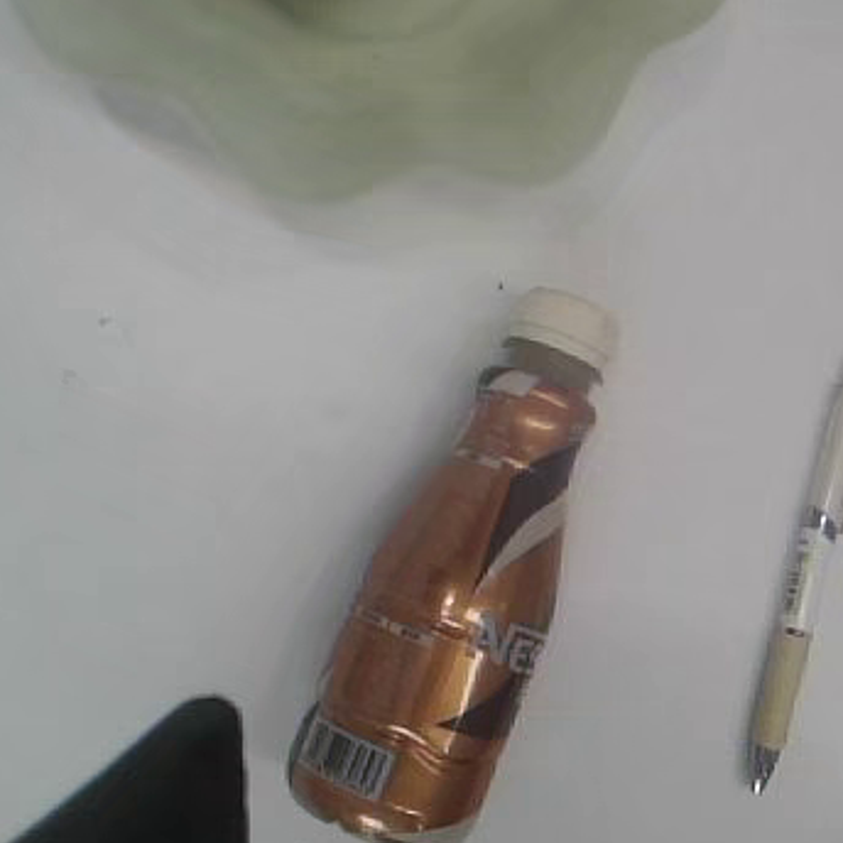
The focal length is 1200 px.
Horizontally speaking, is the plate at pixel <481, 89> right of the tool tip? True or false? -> False
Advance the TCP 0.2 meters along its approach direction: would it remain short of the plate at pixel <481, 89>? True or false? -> True
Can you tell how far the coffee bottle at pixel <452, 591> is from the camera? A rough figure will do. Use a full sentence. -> The distance from the camera to the coffee bottle at pixel <452, 591> comes out to 0.33 meters.
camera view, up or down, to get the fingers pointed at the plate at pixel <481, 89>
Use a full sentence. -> In the gripper's camera frame, the direction toward the plate at pixel <481, 89> is up.
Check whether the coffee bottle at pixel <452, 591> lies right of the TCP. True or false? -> False
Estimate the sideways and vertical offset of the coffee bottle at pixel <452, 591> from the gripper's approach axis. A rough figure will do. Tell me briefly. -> Move the gripper 0.03 meters left and 0.08 meters down.
